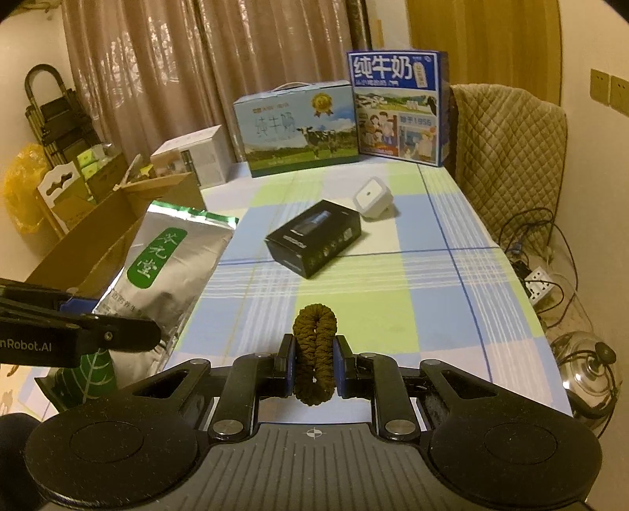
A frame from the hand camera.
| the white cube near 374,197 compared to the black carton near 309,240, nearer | The black carton. |
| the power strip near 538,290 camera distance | 61 cm. |
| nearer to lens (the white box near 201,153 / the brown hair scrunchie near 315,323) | The brown hair scrunchie. |
